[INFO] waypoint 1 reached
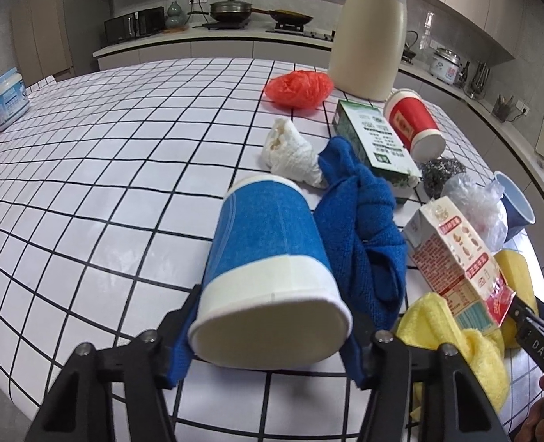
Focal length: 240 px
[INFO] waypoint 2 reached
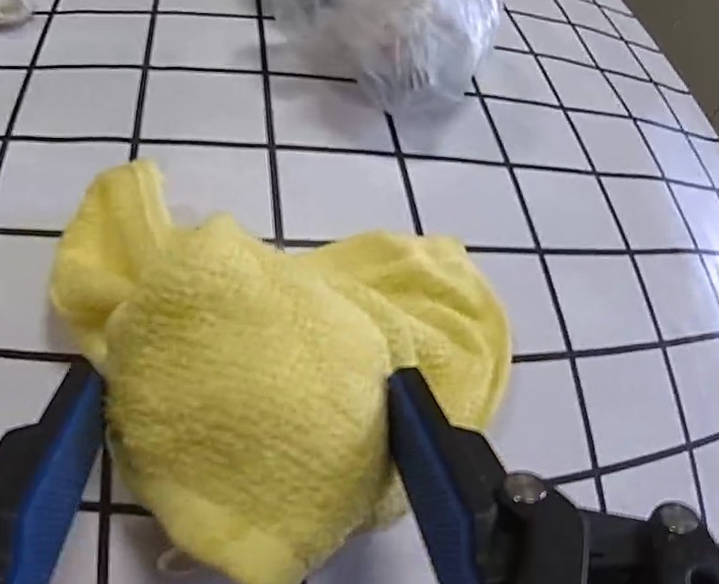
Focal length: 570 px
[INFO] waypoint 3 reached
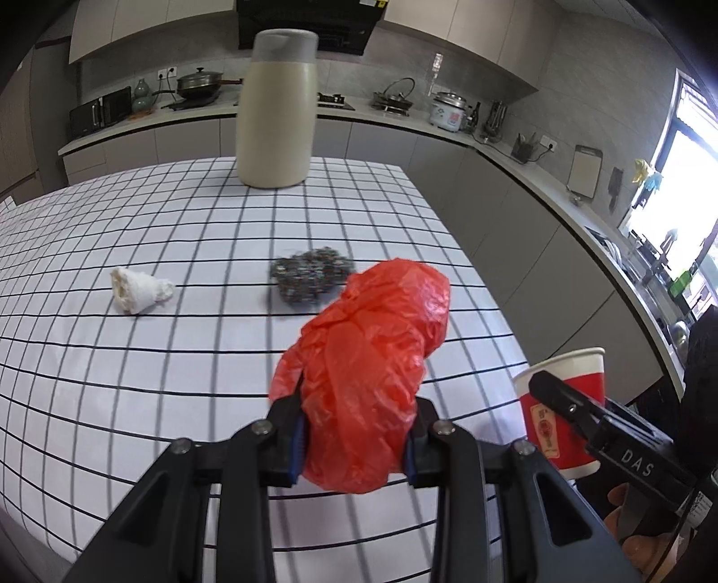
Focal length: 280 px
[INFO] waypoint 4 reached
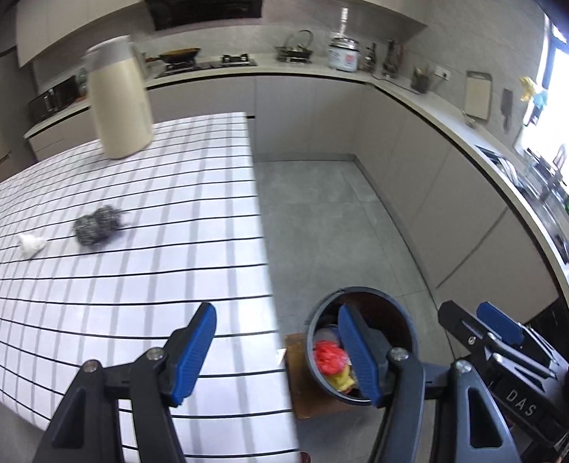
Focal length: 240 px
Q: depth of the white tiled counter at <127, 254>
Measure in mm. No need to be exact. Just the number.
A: 251
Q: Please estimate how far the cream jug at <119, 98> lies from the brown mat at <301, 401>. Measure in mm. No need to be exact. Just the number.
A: 813
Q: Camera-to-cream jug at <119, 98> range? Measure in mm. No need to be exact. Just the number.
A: 317
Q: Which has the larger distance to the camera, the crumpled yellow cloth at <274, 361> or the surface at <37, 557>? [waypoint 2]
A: crumpled yellow cloth at <274, 361>
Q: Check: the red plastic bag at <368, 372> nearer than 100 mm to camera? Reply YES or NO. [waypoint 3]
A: YES
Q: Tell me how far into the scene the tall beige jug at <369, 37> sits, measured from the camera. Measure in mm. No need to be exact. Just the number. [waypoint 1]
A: 276
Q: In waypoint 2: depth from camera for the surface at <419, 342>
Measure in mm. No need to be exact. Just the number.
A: 144
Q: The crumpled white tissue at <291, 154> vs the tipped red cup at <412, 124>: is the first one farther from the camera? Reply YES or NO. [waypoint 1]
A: NO
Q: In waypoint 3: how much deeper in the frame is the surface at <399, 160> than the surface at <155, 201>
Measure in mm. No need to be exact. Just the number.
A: 1280
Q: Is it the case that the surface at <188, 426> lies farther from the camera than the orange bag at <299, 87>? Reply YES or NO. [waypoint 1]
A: NO
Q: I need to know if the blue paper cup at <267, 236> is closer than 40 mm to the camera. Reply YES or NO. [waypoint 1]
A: NO
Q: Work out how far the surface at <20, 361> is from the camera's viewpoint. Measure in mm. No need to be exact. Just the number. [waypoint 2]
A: 126
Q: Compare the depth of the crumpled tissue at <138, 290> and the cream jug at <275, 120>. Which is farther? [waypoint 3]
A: cream jug
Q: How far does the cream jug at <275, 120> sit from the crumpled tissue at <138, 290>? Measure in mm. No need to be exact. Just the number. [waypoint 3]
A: 290
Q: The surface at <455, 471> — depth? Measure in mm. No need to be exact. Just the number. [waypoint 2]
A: 88
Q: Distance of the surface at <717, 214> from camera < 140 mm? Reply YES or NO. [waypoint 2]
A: NO
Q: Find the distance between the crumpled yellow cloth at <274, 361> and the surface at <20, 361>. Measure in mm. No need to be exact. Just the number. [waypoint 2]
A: 75
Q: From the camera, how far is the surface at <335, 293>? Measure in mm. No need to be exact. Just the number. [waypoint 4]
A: 459
